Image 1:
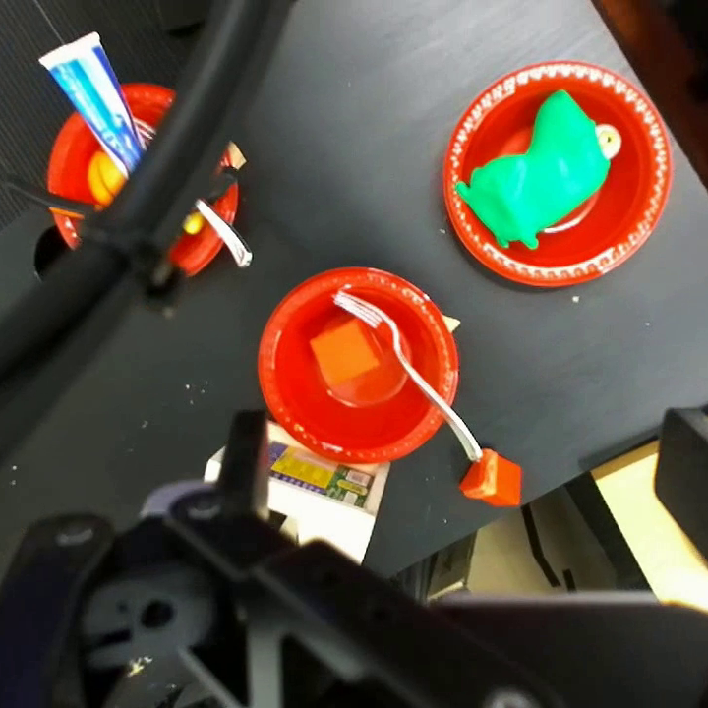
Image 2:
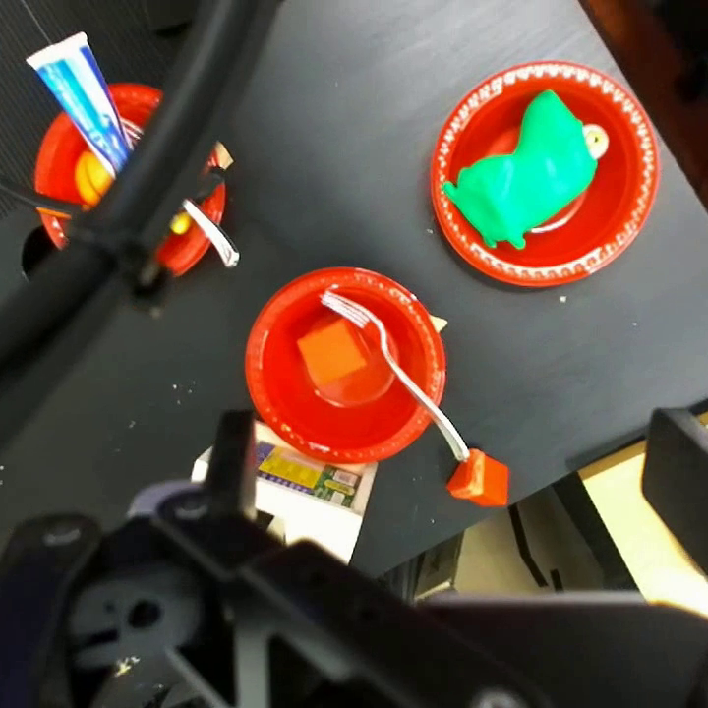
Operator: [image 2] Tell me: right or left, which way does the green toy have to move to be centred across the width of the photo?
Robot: left
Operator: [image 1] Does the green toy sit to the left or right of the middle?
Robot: right
